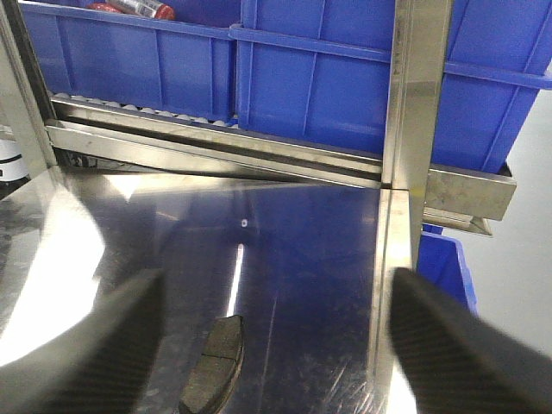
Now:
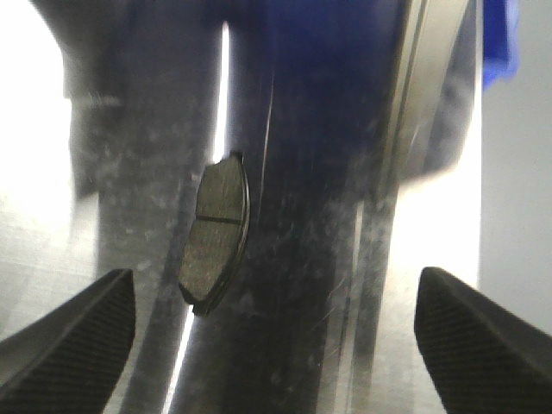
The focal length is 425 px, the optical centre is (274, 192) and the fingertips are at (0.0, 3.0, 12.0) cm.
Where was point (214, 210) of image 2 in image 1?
[217, 350]
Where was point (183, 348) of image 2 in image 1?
out of view
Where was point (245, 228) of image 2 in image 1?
[238, 367]
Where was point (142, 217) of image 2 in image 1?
[159, 357]
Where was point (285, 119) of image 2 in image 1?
[277, 299]
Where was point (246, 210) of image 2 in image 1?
[240, 355]
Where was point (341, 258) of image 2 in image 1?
[310, 395]
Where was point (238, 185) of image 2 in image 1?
[237, 334]
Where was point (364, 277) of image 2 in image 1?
[328, 410]
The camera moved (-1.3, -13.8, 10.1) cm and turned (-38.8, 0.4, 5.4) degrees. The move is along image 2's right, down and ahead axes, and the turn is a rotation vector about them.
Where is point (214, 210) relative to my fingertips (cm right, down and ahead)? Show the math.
Match in image 1: (217, 350)
Lens distortion: small
Without the rotation = (217, 350) rotated by (38.8, -0.4, -5.4) degrees = (216, 56)
Parallax in y = 56 - 210 = -154 px
Pixels from centre = 56 - 192 = -136 px
Depth = (focal length × move down - pixels from centre × move ahead) / parallax = (425 × (-13.8) - (-136) × 10.1) / (-154) = (-5865 - (-1373.6)) / (-154) = -4491.4 / (-154) = 29.2 cm
Right of the camera = (x - centre x) × depth / focal length = (214 - 274) × 29.2 / 425 = -4.1 cm
Down from the camera = (y - centre y) × depth / focal length = (210 - 192) × 29.2 / 425 = 1.2 cm
From the fingertips = (right, down, depth) - fingertips = (-4.1, 1.2, 29.2) - (0.0, 3.0, 12.0) = (-4.1, -1.8, 17.2) cm
Between the fingers? no
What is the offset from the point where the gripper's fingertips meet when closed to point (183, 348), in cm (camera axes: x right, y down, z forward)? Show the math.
Match in image 1: out of view, so can't triangulate
Estimated depth ≈ 27.5 cm
Right of the camera = (x - centre x) × depth / focal length = (183 - 274) × 27.5 / 425 = -5.9 cm
Down from the camera = (y - centre y) × depth / focal length = (348 - 192) × 27.5 / 425 = 10.1 cm
From the fingertips = (right, down, depth) - fingertips = (-5.9, 10.1, 27.5) - (0.0, 3.0, 12.0) = (-5.9, 7.1, 15.5) cm
Between the fingers? no
